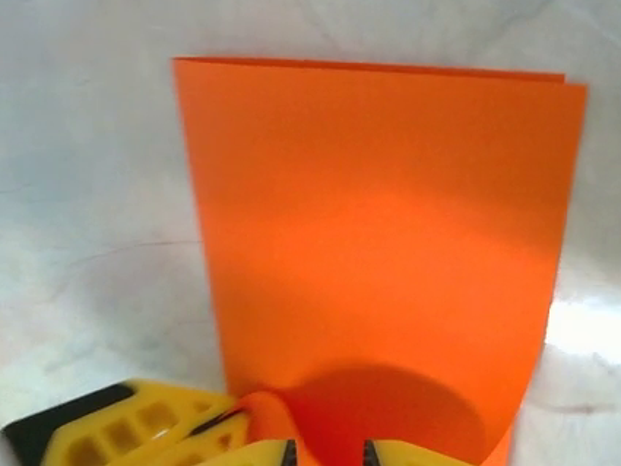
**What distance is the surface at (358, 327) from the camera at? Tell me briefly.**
Looking through the camera, the surface at (358, 327) is about 147 mm away.

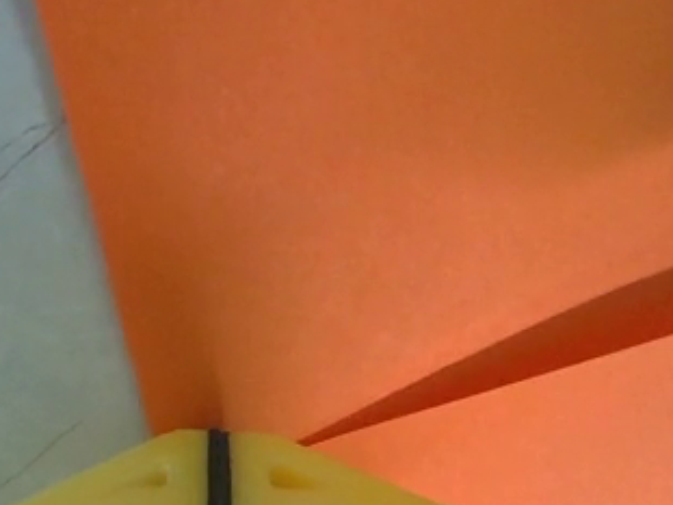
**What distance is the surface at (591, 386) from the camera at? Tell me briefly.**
Looking through the camera, the surface at (591, 386) is about 116 mm away.

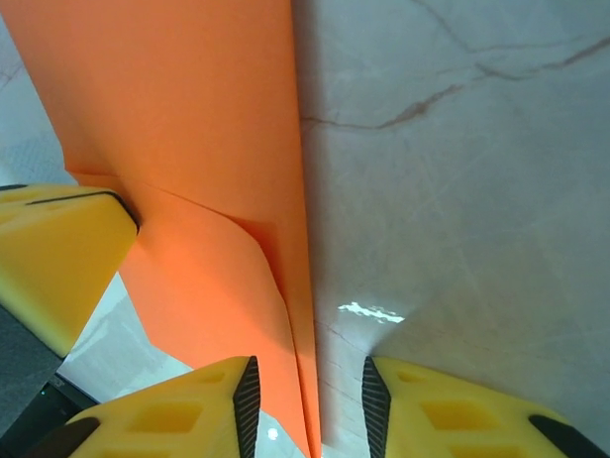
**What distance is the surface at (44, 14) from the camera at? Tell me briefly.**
Looking through the camera, the surface at (44, 14) is about 90 mm away.

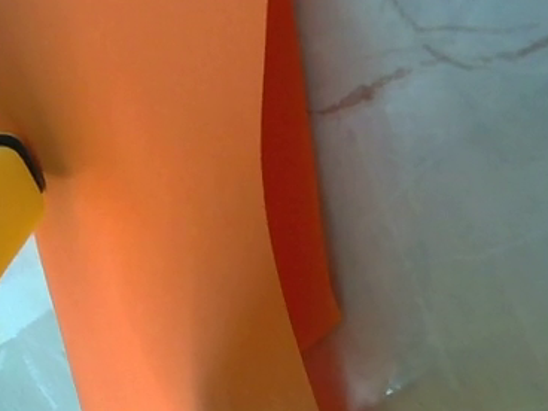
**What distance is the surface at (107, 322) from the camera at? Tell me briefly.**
Looking through the camera, the surface at (107, 322) is about 131 mm away.

